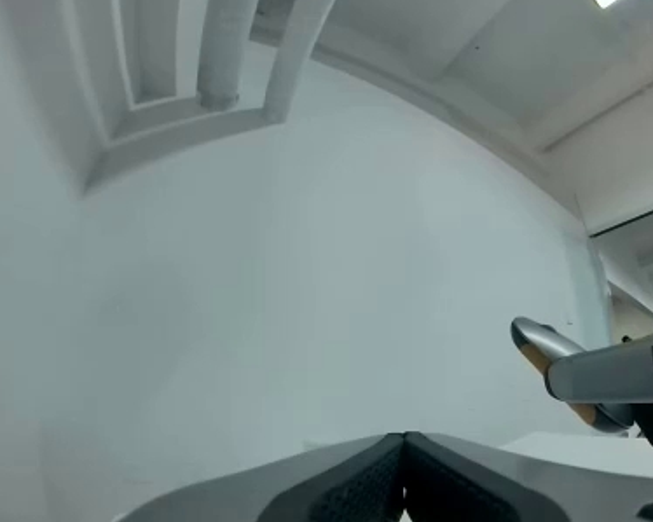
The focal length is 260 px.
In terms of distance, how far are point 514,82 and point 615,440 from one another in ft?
9.437

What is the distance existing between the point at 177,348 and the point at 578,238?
2.757 meters

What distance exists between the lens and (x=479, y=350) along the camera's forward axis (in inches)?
34.31

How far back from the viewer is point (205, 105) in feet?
3.037

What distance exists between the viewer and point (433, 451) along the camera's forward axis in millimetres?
72

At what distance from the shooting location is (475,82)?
6.638 feet

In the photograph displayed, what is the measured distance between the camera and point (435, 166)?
1.199m

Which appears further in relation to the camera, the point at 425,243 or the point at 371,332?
the point at 425,243

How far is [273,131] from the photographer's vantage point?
0.970 meters

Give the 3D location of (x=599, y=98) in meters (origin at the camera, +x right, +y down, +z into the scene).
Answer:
(2.508, -1.846, 1.590)

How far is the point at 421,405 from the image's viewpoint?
2.359ft

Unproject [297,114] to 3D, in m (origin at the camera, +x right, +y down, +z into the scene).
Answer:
(-0.134, -0.579, 1.041)

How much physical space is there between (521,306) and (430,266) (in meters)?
0.598

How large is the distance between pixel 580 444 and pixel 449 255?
84.3 cm

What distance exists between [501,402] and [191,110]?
1.628 metres

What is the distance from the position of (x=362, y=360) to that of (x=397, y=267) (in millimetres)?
348

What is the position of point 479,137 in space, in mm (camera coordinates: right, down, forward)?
(1135, -1043, 1811)

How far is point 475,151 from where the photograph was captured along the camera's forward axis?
1417mm

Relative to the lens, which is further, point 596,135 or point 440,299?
point 596,135

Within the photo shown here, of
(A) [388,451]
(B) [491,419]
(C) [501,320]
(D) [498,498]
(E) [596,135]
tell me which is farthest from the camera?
(E) [596,135]

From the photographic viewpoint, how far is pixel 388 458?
0.078 meters

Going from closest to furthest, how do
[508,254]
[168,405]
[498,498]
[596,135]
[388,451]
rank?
1. [498,498]
2. [388,451]
3. [168,405]
4. [508,254]
5. [596,135]

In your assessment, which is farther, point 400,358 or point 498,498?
point 400,358
